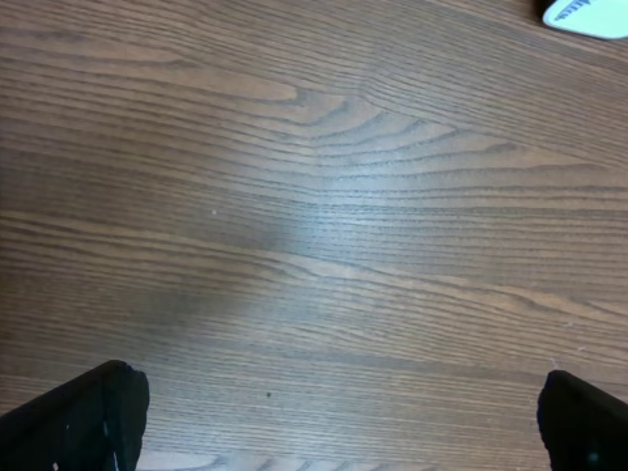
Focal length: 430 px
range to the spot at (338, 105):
319 millimetres
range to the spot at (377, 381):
343 millimetres
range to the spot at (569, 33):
344 millimetres
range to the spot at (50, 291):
300 millimetres
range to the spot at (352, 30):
316 millimetres
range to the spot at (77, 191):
297 millimetres
